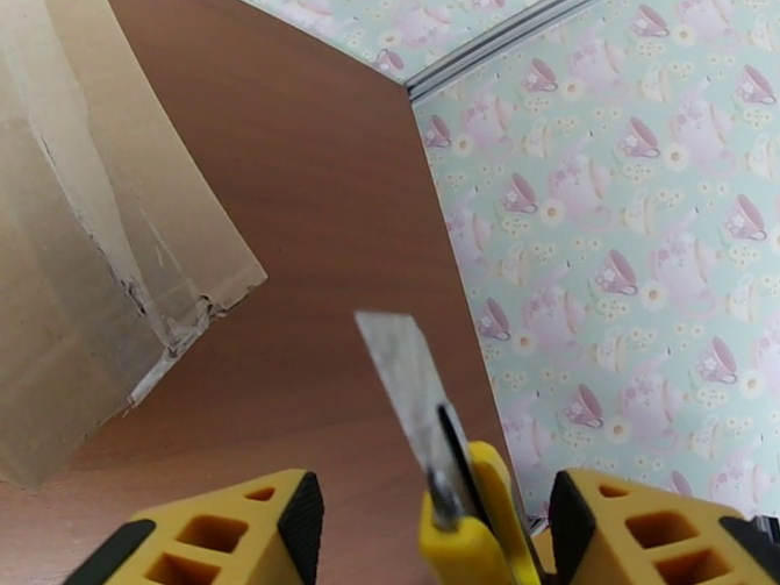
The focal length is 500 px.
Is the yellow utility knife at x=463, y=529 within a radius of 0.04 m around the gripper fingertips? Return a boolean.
True

